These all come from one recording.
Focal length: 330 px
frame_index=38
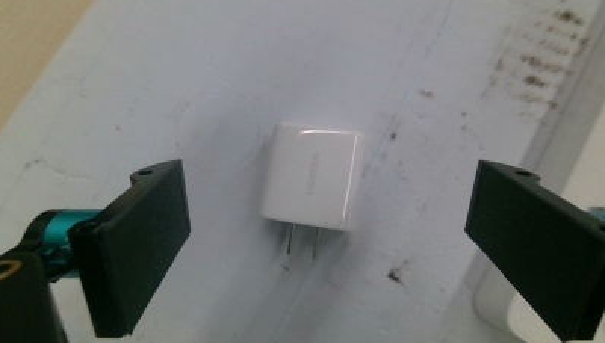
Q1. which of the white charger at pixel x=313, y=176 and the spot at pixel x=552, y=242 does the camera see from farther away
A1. the white charger at pixel x=313, y=176

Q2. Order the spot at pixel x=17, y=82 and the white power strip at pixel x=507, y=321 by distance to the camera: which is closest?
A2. the white power strip at pixel x=507, y=321

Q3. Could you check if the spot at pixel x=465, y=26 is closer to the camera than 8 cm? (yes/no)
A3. no

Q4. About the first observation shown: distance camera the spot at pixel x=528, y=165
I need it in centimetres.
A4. ~17.9 cm

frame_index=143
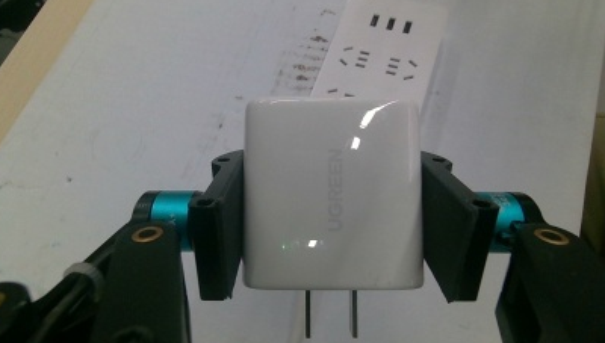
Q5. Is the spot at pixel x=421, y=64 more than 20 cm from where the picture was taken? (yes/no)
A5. yes

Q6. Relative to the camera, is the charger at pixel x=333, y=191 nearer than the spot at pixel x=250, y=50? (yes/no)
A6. yes

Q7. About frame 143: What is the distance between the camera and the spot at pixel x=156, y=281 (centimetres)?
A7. ~5.9 cm

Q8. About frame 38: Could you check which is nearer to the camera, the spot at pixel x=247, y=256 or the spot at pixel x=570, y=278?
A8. the spot at pixel x=570, y=278

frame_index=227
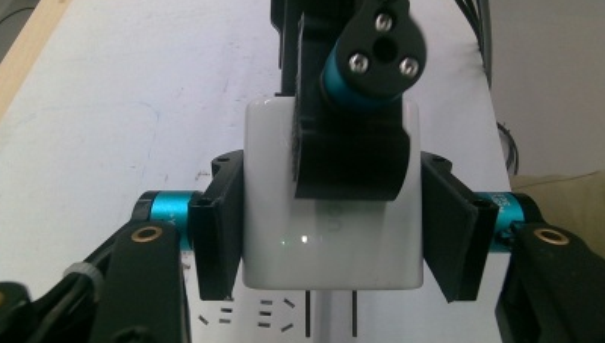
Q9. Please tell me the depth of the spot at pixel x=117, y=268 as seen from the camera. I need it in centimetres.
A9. ~6.0 cm

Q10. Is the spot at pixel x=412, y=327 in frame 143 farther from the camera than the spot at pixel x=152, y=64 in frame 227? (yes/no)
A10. no

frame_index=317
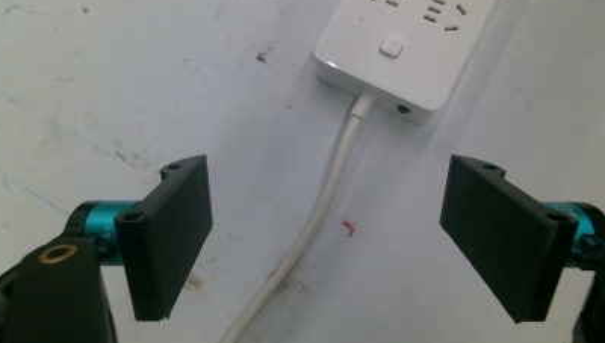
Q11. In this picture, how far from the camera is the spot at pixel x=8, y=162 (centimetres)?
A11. ~24.8 cm

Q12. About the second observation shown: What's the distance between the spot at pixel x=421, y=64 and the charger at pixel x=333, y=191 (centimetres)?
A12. ~21.2 cm

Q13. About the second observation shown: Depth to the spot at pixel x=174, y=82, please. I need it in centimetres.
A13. ~31.8 cm

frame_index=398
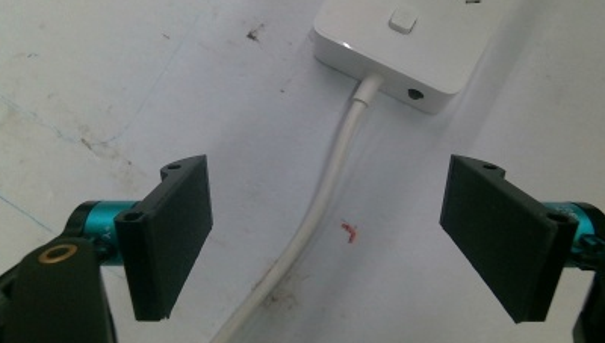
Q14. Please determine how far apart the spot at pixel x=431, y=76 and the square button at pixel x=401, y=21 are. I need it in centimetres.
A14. ~3.2 cm

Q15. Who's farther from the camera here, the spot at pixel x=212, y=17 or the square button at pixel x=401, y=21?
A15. the spot at pixel x=212, y=17

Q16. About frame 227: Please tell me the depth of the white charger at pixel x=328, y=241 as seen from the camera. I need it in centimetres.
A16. ~8.7 cm

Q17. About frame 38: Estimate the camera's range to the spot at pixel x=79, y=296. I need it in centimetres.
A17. ~18.0 cm

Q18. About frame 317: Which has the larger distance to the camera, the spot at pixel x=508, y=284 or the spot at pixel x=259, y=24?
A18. the spot at pixel x=259, y=24

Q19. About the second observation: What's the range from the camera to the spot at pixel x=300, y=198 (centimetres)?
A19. ~9.3 cm

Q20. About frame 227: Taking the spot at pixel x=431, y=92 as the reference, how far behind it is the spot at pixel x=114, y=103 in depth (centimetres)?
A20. ~5.9 cm

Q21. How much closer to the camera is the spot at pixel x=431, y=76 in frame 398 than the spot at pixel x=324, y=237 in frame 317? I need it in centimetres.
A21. 5.0 cm

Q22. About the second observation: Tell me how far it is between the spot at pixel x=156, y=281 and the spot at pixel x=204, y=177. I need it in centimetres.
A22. ~23.2 cm

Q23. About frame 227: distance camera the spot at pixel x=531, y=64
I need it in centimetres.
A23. ~110.5 cm

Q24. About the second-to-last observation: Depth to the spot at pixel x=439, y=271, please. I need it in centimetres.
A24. ~20.6 cm

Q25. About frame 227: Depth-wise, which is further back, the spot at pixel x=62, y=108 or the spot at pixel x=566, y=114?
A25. the spot at pixel x=566, y=114

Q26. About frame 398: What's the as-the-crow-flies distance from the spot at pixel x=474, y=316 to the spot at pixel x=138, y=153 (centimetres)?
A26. ~21.3 cm

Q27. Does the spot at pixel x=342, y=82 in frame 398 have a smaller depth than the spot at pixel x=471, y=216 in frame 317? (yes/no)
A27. no

